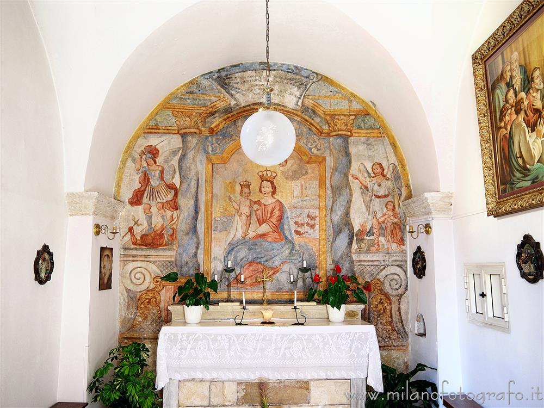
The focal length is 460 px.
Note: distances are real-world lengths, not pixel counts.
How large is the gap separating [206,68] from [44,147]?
2502 mm

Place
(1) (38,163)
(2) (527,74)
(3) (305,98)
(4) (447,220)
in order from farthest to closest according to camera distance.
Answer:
(3) (305,98) > (4) (447,220) > (1) (38,163) > (2) (527,74)

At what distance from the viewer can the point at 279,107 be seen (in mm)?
6578

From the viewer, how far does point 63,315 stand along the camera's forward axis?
5.16 meters

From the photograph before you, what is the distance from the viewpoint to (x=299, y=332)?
5.35 m

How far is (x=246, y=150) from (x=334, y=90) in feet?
9.44

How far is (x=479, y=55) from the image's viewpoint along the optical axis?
177 inches

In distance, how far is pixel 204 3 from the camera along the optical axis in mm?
4883

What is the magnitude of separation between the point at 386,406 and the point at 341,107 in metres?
3.89

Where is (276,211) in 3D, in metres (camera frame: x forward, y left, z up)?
(6.38, -0.06, -0.10)

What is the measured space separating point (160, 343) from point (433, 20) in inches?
183

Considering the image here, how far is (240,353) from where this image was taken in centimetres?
530

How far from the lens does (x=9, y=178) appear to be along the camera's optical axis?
403 cm

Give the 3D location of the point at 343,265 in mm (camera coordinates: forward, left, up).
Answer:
(6297, -977, -843)

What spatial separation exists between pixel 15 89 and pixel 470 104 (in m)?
4.54

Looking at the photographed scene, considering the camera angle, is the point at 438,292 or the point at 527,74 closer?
the point at 527,74

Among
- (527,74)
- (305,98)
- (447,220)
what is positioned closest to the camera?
(527,74)

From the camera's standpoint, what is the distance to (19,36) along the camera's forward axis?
432cm

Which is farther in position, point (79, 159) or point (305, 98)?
point (305, 98)

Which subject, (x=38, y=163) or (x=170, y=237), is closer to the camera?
(x=38, y=163)

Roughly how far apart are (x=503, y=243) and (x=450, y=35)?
2.29m

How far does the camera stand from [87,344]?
514 cm

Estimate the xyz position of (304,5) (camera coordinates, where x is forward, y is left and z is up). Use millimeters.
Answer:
(5012, -352, 2161)
